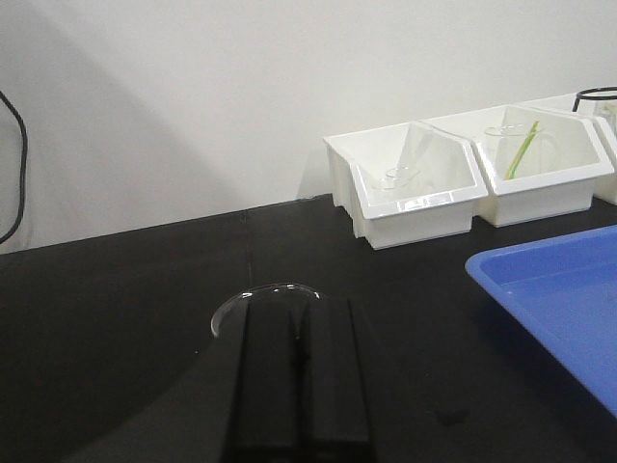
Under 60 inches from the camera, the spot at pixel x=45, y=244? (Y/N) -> Y
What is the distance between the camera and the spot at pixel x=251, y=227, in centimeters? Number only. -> 74.4
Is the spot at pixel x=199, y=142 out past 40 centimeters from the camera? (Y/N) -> Y
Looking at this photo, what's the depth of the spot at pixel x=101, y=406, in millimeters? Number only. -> 408
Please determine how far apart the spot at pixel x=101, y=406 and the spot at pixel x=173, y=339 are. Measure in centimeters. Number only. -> 9.4
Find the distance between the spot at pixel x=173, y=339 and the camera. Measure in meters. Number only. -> 0.485
